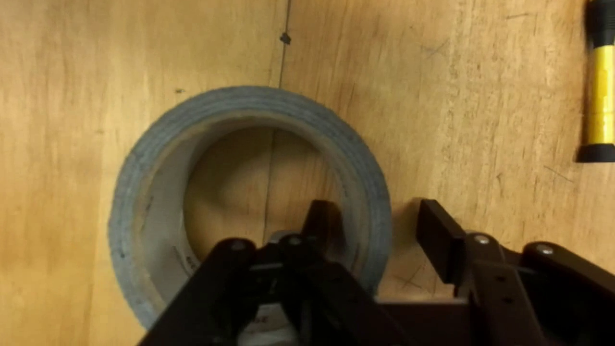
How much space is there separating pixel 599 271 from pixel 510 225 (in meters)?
0.07

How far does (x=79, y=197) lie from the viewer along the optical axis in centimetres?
16.2

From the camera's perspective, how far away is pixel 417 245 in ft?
0.57

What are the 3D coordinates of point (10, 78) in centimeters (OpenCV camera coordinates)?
(-13.2, -4.3, 15.6)

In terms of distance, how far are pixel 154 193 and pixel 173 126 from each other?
0.03 m

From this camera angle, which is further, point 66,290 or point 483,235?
point 66,290

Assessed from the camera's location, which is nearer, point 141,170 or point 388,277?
point 141,170

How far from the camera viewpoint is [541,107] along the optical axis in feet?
0.56

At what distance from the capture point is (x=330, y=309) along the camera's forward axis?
87 millimetres

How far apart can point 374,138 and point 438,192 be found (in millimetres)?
42

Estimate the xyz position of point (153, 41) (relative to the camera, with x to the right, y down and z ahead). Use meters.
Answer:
(-0.070, -0.060, 0.158)

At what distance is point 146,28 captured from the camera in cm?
15.8

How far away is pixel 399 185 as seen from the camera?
171mm

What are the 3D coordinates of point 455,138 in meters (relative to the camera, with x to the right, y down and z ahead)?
(0.071, -0.018, 0.170)

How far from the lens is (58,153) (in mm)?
160

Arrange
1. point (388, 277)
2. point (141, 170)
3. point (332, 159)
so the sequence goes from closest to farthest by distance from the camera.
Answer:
point (141, 170)
point (332, 159)
point (388, 277)

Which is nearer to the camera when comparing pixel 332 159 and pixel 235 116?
pixel 235 116

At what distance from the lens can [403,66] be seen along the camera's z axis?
0.544 ft

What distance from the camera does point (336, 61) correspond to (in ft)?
0.54

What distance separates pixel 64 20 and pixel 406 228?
183mm

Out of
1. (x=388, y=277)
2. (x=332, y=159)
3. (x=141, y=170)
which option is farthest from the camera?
(x=388, y=277)

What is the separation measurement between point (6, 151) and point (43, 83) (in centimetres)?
3.5

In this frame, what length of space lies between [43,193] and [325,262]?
5.50 inches
